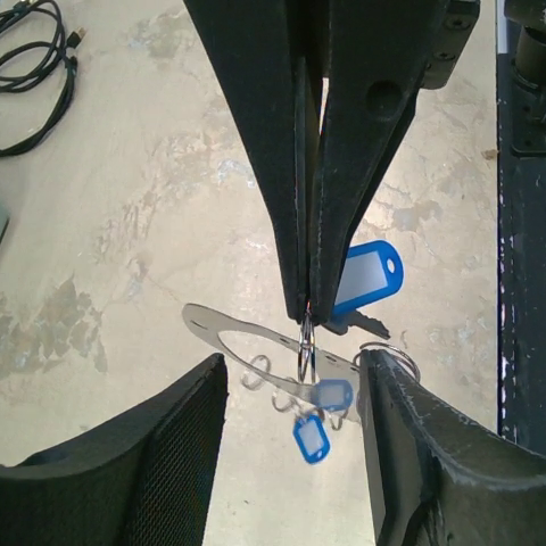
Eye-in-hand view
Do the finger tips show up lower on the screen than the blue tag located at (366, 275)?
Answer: Yes.
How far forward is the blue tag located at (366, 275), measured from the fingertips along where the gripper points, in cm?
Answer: About 2.5 cm, forward only.
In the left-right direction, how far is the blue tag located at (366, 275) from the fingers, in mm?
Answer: I'd say 21 mm to the right.
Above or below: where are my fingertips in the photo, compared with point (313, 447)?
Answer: The fingertips appear above point (313, 447) in the photo.
